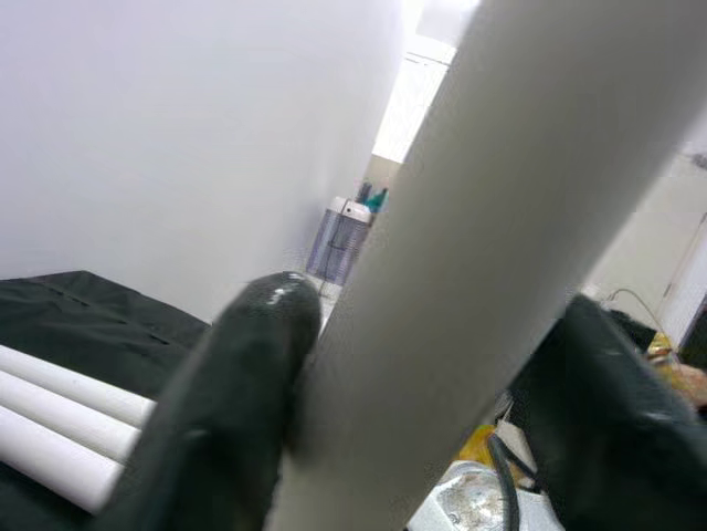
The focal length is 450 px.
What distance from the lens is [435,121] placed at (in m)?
0.061

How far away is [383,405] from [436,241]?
2.7 centimetres

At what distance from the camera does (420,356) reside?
64 mm

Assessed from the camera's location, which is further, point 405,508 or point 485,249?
point 405,508

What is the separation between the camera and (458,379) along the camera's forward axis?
0.218 feet

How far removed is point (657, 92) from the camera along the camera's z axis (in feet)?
0.200

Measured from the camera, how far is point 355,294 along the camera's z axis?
0.069 metres

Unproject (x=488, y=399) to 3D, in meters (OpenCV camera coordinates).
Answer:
(0.019, 0.021, 0.070)

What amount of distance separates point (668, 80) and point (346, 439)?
6.9cm

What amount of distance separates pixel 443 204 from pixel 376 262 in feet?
0.044

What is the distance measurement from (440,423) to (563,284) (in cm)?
2.8

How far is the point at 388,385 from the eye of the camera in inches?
2.63

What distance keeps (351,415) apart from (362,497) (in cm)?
1.9

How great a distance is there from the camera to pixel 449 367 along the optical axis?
0.065 metres

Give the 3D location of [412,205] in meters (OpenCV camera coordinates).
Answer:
(0.007, -0.008, 0.061)

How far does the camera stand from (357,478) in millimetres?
76

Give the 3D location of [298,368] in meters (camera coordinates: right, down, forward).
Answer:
(-0.011, 0.018, 0.076)

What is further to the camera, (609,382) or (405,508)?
(405,508)

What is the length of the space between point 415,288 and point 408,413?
0.021m

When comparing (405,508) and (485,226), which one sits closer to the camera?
(485,226)

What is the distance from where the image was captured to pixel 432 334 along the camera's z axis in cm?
6.3
